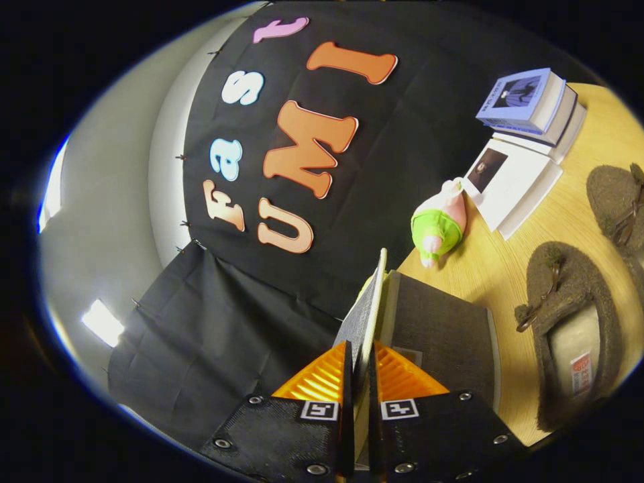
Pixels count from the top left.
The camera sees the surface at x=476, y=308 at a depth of 22 cm.
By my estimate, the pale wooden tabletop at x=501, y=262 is 25 cm from the camera.
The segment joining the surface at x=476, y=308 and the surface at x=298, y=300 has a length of 113 cm.
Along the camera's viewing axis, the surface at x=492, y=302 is 23 cm out.
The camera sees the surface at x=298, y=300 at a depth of 125 cm.
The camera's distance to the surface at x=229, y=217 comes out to 113 cm.
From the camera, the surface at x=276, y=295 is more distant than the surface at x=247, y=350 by 26 cm.
